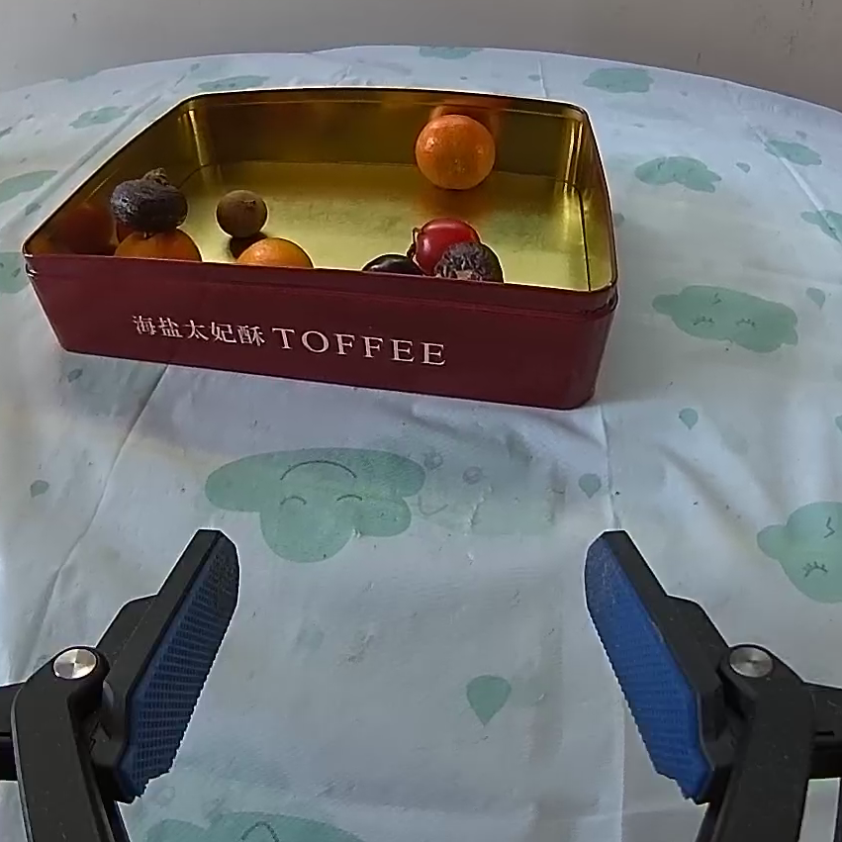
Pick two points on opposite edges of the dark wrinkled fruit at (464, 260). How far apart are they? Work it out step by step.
Real span ≈ 2.2 cm
Opposite edges: (439, 258), (499, 263)
Apparent span = sqrt((499 - 439)^2 + (263 - 258)^2) = 60 px
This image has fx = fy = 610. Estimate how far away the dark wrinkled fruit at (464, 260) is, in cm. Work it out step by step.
Depth = focal length * real span / apparent span = 610 * 2.2 / 60 = 22.4 cm
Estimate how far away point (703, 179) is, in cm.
34.6
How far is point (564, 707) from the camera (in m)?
0.14
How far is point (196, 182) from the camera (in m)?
0.34
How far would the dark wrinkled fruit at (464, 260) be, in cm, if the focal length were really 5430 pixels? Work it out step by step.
Depth = focal length * real span / apparent span = 5430 * 2.2 / 60 = 199.1 cm
